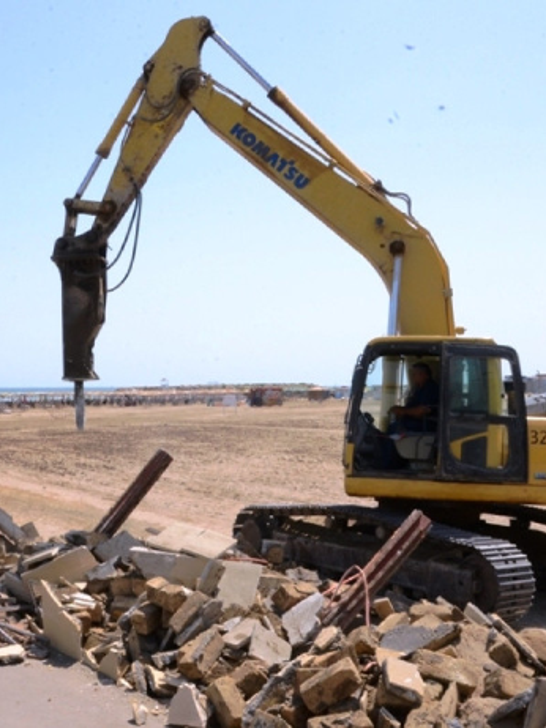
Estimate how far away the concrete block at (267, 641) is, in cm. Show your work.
Endpoints: (250, 637), (290, 658)
Real span: about 30.6 cm
Span in pixels = sqrt((290 - 250)^2 + (658 - 637)^2) = 45 px
Focal length: about 960 px
Distance from the camera = focal length * real span / span in pixels = 960 * 30.6 / 45 = 652.8 cm
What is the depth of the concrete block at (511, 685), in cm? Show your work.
Endpoints: (484, 678), (531, 689)
Real span: about 28.3 cm
Span in pixels = sqrt((531 - 484)^2 + (689 - 678)^2) = 48 px
Distance from the camera = focal length * real span / span in pixels = 960 * 28.3 / 48 = 566.0 cm
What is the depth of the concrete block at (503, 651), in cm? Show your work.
Endpoints: (489, 643), (518, 665)
Real span: about 22.2 cm
Span in pixels = sqrt((518 - 489)^2 + (665 - 643)^2) = 36 px
Distance from the camera = focal length * real span / span in pixels = 960 * 22.2 / 36 = 592.0 cm
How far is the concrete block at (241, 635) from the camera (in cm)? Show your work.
Endpoints: (227, 647), (256, 618)
Real span: about 28.0 cm
Span in pixels = sqrt((256 - 227)^2 + (647 - 618)^2) = 41 px
Distance from the camera = focal length * real span / span in pixels = 960 * 28.0 / 41 = 655.6 cm
